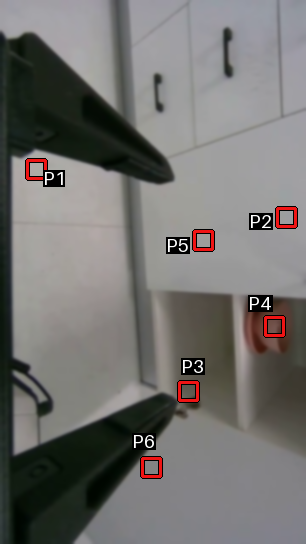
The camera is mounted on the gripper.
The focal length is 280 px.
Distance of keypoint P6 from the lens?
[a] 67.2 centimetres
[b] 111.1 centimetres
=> [a] 67.2 centimetres
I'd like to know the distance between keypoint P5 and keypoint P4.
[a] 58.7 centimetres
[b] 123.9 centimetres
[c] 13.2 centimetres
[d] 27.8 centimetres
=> [d] 27.8 centimetres
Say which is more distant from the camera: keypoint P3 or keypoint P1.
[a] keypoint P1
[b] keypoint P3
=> [b] keypoint P3
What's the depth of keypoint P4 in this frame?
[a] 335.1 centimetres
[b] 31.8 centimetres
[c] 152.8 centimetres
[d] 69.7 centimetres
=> [d] 69.7 centimetres
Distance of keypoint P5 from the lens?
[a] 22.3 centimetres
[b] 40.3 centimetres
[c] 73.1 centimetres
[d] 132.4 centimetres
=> [c] 73.1 centimetres
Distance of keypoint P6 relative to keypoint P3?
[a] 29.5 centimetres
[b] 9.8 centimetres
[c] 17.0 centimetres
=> [a] 29.5 centimetres
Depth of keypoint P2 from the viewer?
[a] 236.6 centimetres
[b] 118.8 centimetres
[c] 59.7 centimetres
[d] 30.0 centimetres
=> [c] 59.7 centimetres
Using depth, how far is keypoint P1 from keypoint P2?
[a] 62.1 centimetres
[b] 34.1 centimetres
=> [a] 62.1 centimetres
